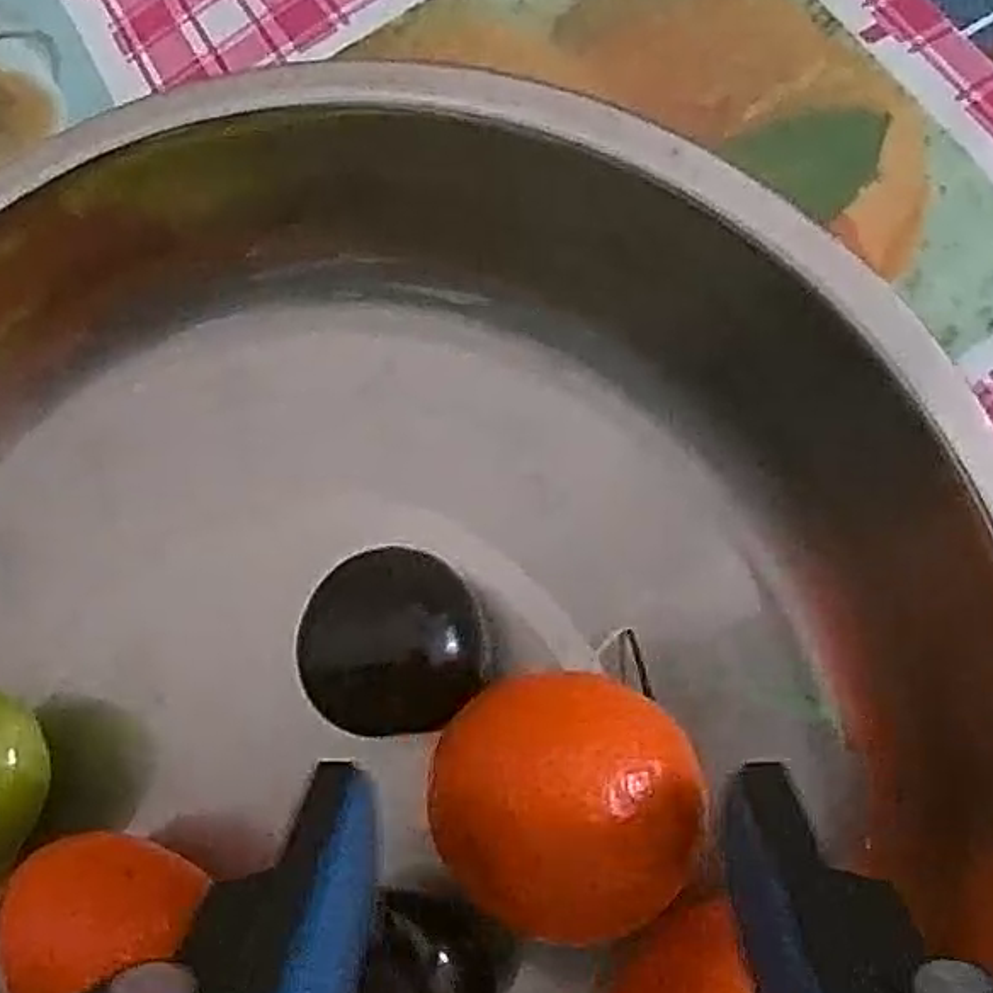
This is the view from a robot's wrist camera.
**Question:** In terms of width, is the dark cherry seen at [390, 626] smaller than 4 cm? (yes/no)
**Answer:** Yes.

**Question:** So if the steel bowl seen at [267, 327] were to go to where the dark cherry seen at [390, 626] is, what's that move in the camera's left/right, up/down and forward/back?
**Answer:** 2.6 cm to the right, 4.7 cm down, 3.0 cm back.

